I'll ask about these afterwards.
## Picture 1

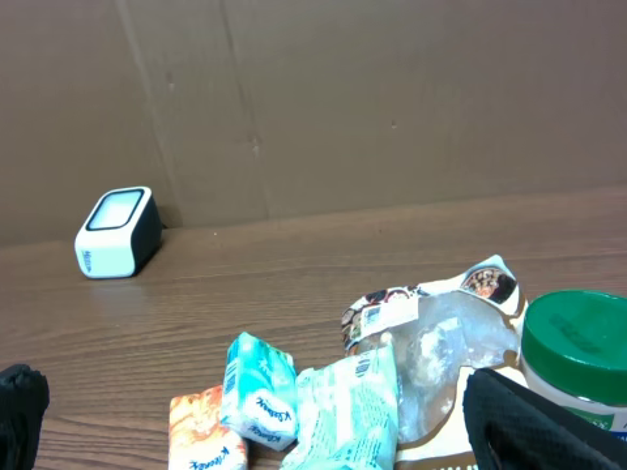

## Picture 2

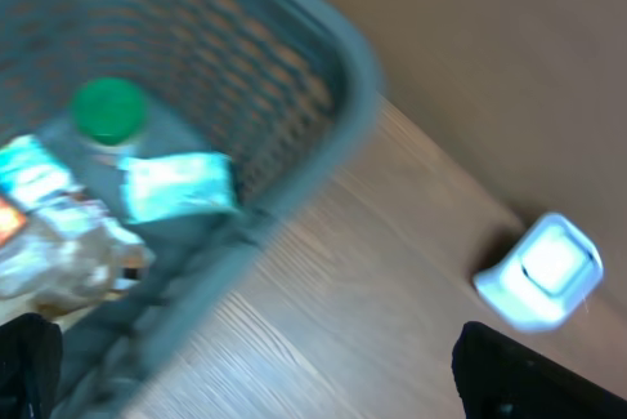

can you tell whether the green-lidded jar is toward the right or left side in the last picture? left
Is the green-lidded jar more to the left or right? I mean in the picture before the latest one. right
